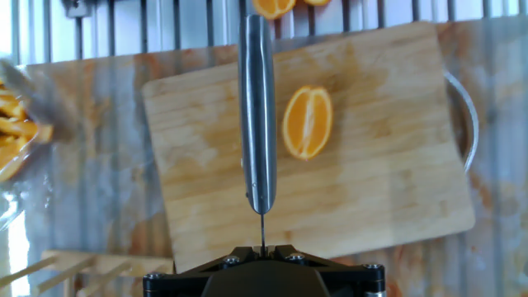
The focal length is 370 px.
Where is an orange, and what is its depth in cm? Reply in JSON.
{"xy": [308, 115], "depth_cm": 38.8}
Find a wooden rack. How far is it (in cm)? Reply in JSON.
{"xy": [112, 266], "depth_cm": 43.0}
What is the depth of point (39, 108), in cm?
44.8
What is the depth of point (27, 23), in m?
0.457
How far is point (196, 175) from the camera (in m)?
0.424
